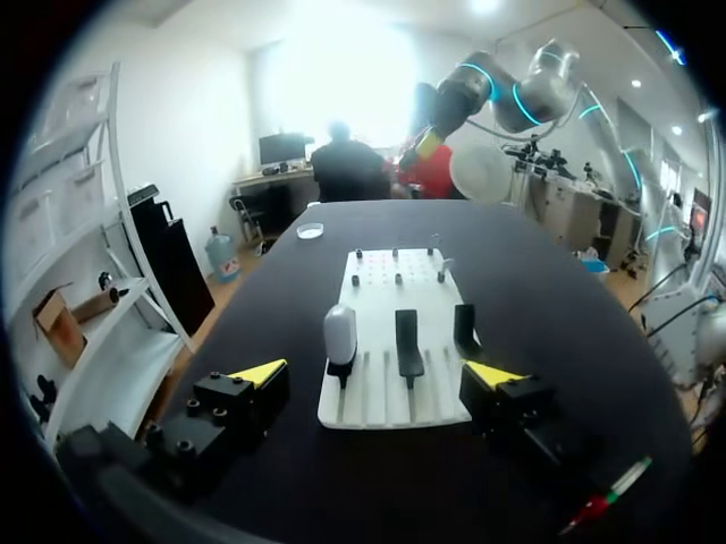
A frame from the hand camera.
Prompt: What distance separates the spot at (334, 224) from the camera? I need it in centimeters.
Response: Around 56.6 centimetres.

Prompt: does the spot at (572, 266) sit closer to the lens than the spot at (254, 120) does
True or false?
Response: True.

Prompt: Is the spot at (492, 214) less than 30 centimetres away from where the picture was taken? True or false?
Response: False.

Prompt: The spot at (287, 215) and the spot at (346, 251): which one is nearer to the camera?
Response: The spot at (346, 251).

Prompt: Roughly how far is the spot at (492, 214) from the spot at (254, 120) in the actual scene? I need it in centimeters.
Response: Around 300.9 centimetres.

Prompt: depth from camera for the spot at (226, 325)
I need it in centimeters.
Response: Around 27.9 centimetres.

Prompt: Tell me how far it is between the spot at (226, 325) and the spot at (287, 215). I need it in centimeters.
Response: Around 253.2 centimetres.

